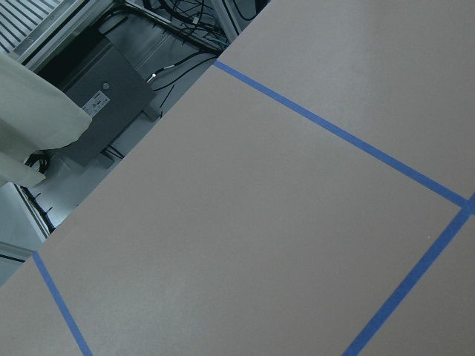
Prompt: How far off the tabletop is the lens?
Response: About 37.1 centimeters

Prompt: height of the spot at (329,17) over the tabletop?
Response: About 0.0 centimeters

